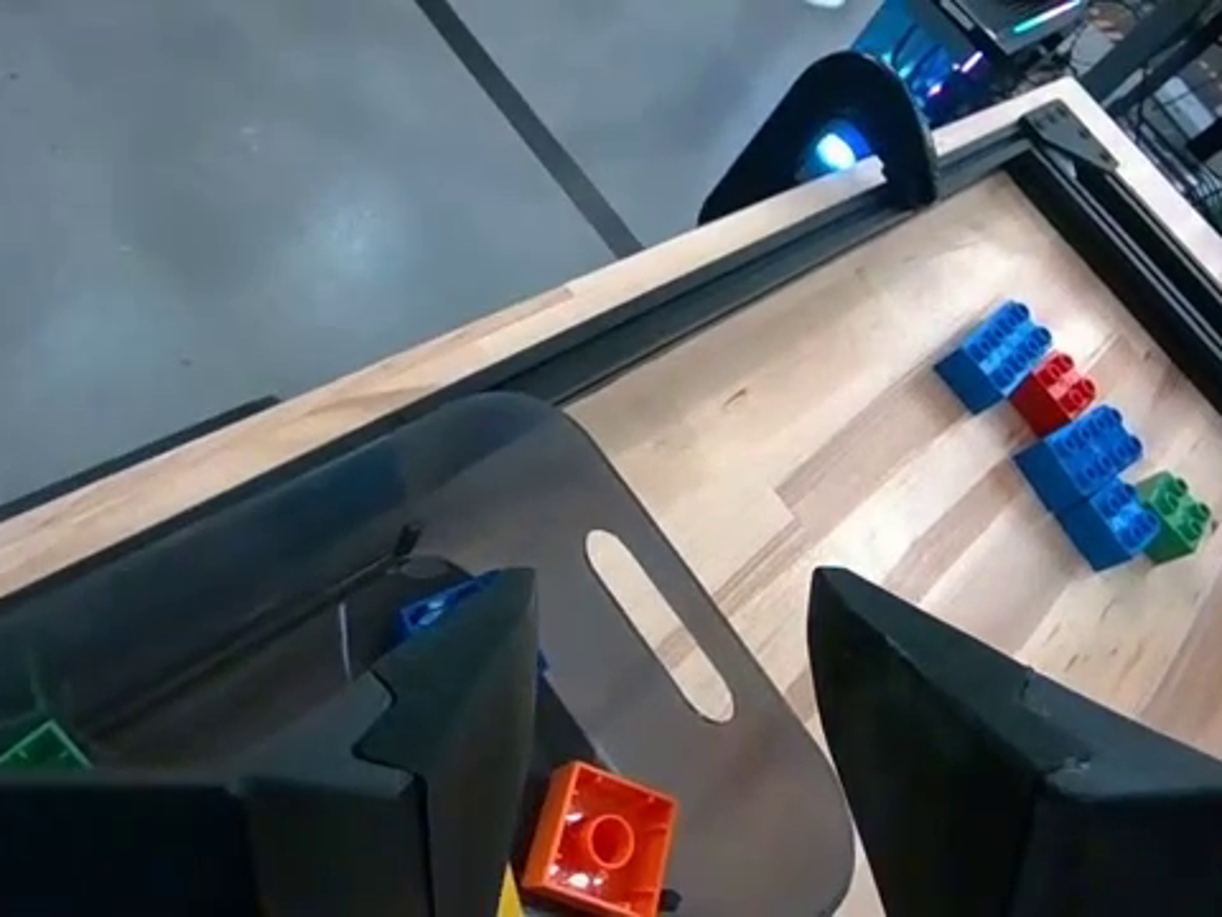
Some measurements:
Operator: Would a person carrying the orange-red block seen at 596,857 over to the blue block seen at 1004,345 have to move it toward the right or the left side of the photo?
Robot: right
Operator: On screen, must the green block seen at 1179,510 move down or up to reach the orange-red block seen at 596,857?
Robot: down
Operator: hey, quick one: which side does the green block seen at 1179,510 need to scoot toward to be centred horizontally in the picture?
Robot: left
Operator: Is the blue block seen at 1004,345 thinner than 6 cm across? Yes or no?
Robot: yes
